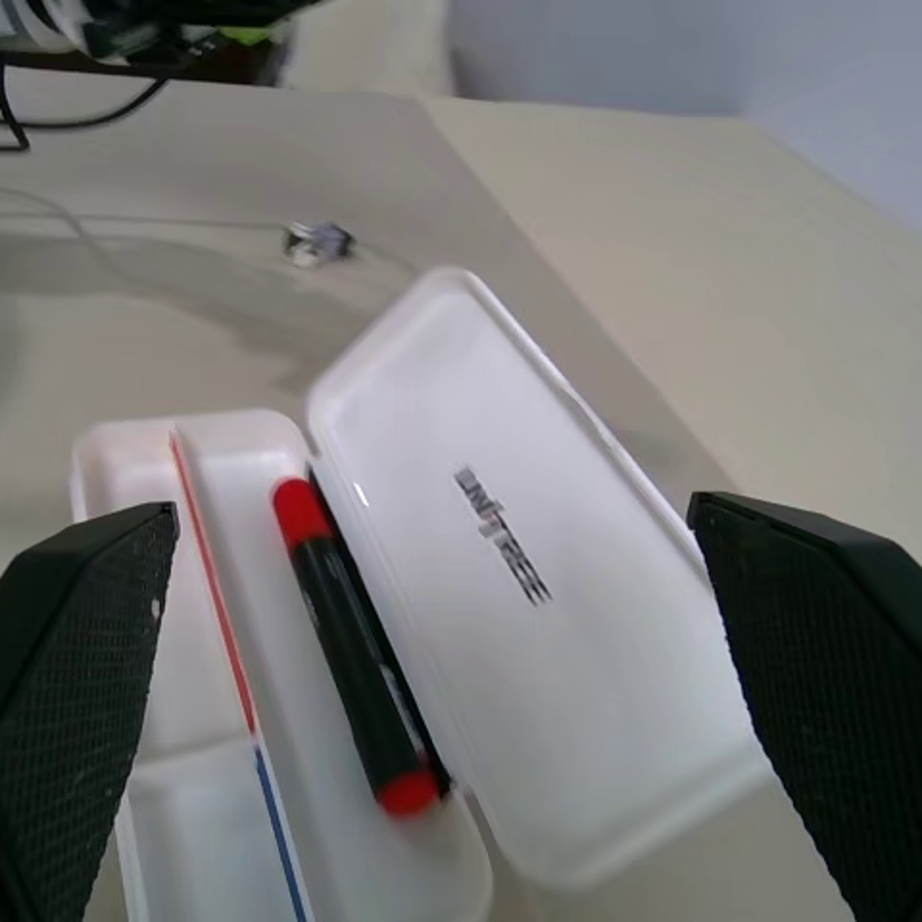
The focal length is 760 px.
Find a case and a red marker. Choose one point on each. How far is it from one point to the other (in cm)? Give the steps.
Case: at (533, 575), depth ≈ 22.7 cm
Red marker: at (400, 776), depth ≈ 20.4 cm
Difference across the image ≈ 6.5 cm
Depth difference = 22.7 − 20.4 = 2.3 cm
Total distance = √(difference across the image² + depth difference²) = √(6.5² + 2.3²) = 6.9 cm
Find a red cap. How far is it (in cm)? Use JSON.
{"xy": [298, 509], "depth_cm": 27.0}
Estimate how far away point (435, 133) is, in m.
0.646
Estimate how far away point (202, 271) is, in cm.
41.7
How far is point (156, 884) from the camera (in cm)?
18.8
